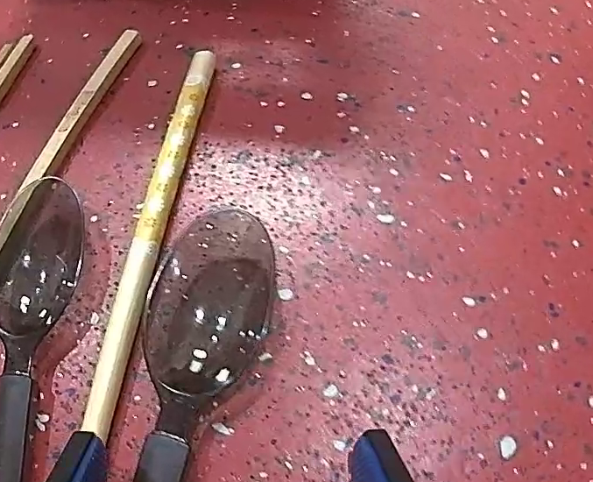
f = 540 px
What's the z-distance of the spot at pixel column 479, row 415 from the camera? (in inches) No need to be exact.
The camera is 5 in from the spot at pixel column 479, row 415.
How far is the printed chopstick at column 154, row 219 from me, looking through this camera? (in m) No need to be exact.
About 0.15 m.
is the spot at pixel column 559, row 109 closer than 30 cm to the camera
yes
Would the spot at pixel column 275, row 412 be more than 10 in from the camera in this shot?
no
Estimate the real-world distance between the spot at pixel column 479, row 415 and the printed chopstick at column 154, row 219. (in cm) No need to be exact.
Looks like 10 cm.
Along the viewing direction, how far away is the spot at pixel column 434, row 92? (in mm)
Roughly 179 mm.
